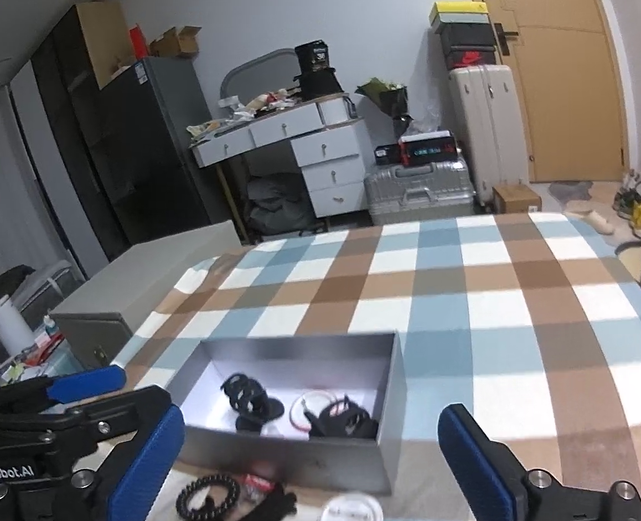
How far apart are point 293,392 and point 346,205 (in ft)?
5.152

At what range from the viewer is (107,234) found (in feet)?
8.041

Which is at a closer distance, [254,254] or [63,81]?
[254,254]

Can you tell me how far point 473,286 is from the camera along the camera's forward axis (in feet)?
1.162

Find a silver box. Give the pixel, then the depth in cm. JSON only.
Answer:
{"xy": [392, 370], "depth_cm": 19.8}

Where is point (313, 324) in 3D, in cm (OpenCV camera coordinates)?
(-0.8, 7.1, 37.6)

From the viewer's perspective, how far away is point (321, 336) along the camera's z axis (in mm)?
249

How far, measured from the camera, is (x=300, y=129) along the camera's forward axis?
163.0cm

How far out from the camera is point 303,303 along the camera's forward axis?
1.393ft

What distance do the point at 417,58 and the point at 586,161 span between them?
1.214 metres

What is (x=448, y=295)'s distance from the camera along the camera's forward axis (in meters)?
0.353

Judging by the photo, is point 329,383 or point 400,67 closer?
point 329,383

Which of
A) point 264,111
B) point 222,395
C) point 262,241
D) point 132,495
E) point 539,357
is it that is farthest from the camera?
point 262,241

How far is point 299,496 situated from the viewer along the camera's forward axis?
0.623 ft

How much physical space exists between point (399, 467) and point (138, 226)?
2530 mm

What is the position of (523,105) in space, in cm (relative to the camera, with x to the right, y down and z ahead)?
(118.9, -96.9, 162.3)

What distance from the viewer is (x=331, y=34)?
68.13 inches

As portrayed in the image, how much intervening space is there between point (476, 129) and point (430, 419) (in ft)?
4.874
